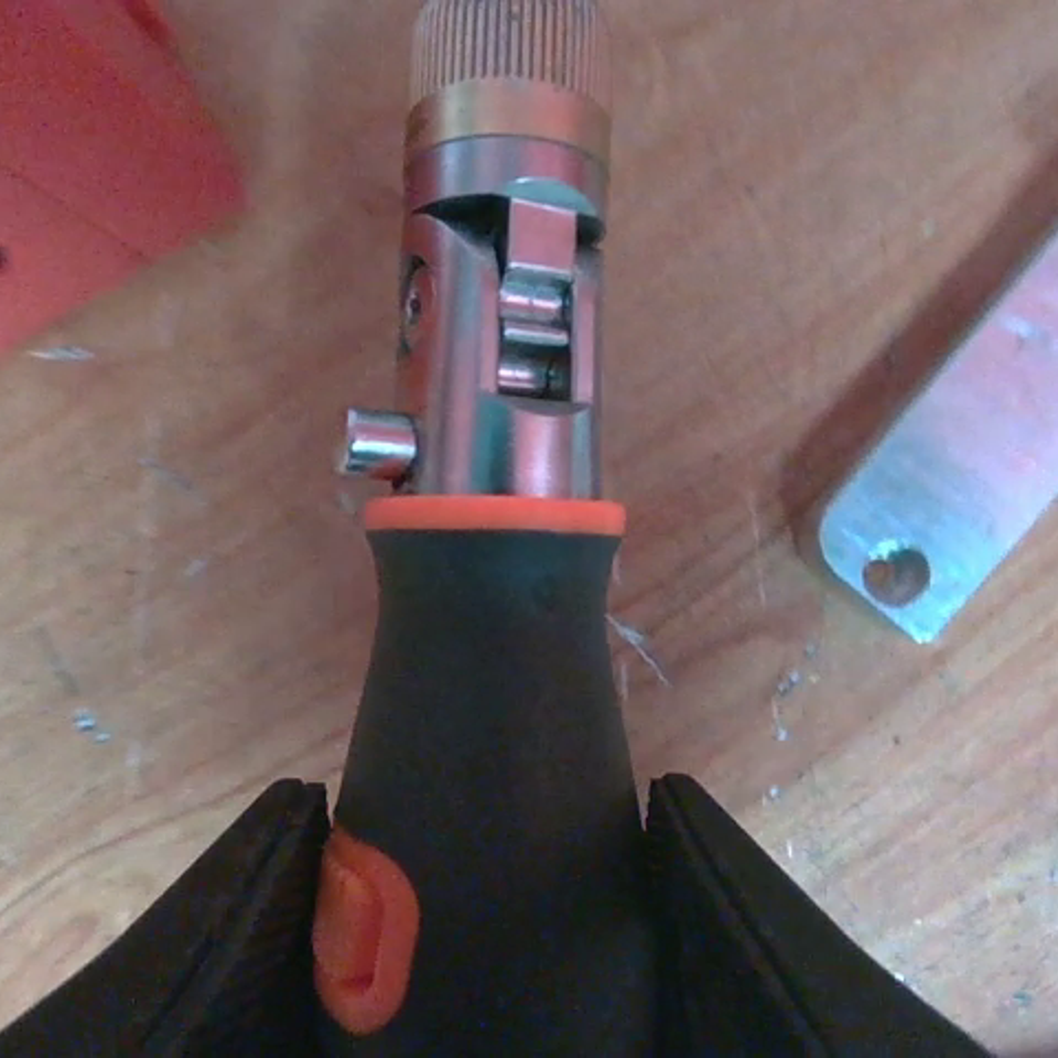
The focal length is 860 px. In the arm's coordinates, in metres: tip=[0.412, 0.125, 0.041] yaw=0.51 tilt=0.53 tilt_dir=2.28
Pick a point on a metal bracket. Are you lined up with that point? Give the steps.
Metal bracket: at (1019, 433)
Going straight down, the gripper lands at: (490, 819)
Gap right in the image ~ 0.063 m
Gap up in the image ~ 0.045 m
Image right, in the arm's axes = (cos(yaw), sin(yaw)) = (cos(0.51), sin(0.51)) = (0.873, 0.488)
Image up, in the arm's axes = (-sin(yaw), cos(yaw)) = (-0.488, 0.873)
Move = gap right * image right + gap up * image up = 0.063 * (0.873, 0.488) + 0.045 * (-0.488, 0.873) = (0.033, 0.070) m
Goal = tip + move = (0.412, 0.125) + (0.033, 0.070) = (0.445, 0.195) m
Length of the move = sqrt(0.033**2 + 0.070**2) = 0.077 m
Lined up (within 0.02 m)? 0.077 >= 0.02, so no
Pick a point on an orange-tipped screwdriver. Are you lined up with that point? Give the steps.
Orange-tipped screwdriver: at (492, 664)
Going straight down, the gripper lands at: (490, 819)
Gap right in the image ~ 0.003 m
Gap up in the image ~ 0.020 m
Image right, in the arm's axes = (cos(yaw), sin(yaw)) = (cos(0.51), sin(0.51)) = (0.873, 0.488)
Image up, in the arm's axes = (-sin(yaw), cos(yaw)) = (-0.488, 0.873)
Move = gap right * image right + gap up * image up = 0.003 * (0.873, 0.488) + 0.020 * (-0.488, 0.873) = (-0.007, 0.019) m
Goal = tip + move = (0.412, 0.125) + (-0.007, 0.019) = (0.405, 0.144) m
Length of the move = sqrt((-0.007)**2 + 0.019**2) = 0.02025 m
Lined up (within 0.02 m)? 0.02025 >= 0.02, so no
